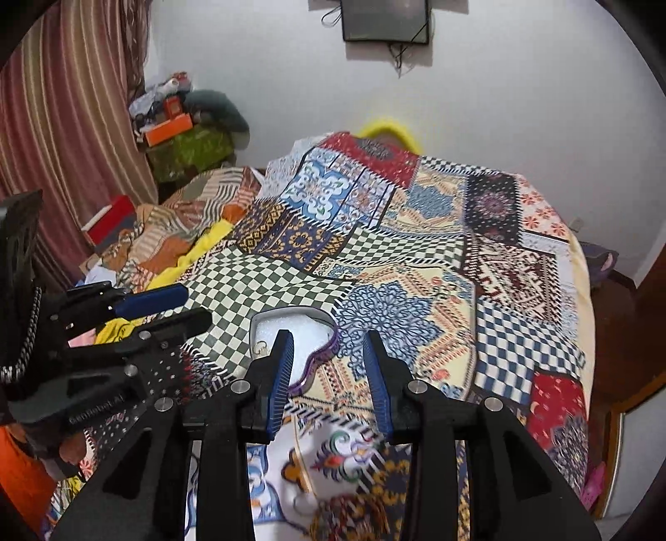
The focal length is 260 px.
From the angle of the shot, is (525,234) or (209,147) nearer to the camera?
(525,234)

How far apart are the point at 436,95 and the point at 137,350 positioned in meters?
1.351

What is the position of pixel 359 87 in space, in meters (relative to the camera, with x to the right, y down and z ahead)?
(0.177, -0.940, 1.030)

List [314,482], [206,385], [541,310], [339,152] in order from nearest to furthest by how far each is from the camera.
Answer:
[314,482] < [206,385] < [541,310] < [339,152]

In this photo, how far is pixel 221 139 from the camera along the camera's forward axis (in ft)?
4.600

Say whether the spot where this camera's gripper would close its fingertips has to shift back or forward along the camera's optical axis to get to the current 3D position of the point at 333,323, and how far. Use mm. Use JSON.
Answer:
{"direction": "forward", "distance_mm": 141}

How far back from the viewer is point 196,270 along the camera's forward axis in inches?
17.18

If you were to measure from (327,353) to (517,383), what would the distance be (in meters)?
0.219

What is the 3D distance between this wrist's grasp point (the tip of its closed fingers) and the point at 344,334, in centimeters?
16.7

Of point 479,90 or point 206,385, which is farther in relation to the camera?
point 479,90

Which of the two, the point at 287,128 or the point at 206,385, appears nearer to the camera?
the point at 206,385

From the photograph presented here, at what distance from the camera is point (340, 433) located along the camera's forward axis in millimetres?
189

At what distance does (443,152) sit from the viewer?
1.113m

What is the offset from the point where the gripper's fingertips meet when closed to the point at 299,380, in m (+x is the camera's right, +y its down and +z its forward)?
(-0.025, 0.065, 0.104)

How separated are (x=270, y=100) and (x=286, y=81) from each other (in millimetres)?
168

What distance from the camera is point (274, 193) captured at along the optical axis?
21.41 inches

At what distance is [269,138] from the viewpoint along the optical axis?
4.751ft

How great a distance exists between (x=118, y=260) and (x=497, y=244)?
1077 mm

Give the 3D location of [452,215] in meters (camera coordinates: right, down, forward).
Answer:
(0.279, -0.130, 0.500)

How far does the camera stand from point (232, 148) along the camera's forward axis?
155.0cm

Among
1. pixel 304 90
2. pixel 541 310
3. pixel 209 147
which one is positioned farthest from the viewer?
pixel 209 147

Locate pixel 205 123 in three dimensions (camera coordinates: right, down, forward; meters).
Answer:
(-0.714, -0.909, 1.229)

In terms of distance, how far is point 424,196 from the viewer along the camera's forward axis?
55.8 cm

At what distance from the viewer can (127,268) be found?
64.4cm

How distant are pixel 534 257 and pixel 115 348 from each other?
62.6 cm

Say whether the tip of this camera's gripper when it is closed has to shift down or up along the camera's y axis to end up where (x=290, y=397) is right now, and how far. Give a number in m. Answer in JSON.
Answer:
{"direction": "down", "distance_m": 0.094}

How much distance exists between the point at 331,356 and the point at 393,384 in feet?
0.669
